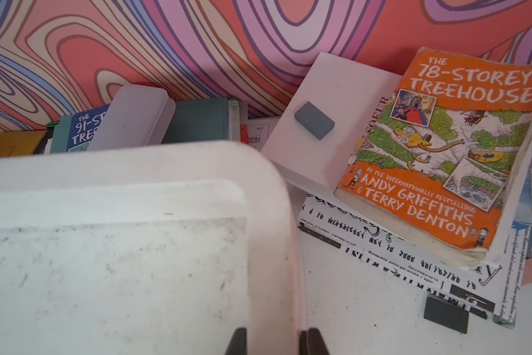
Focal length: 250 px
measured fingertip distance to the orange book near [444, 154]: 229mm.
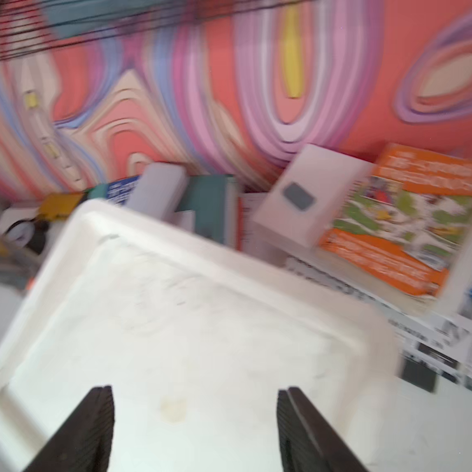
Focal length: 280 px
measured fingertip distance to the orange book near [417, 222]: 365mm.
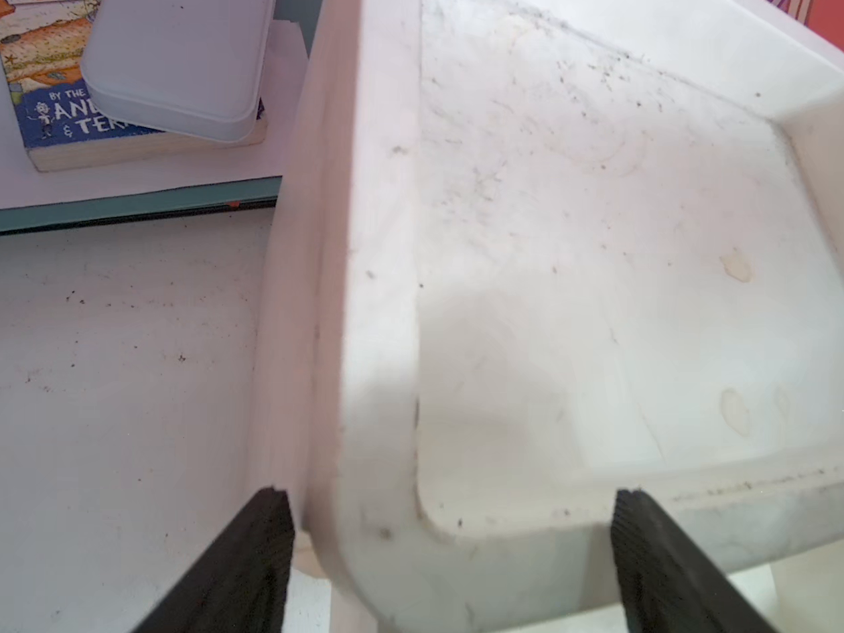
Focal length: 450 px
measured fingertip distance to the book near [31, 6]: 375mm.
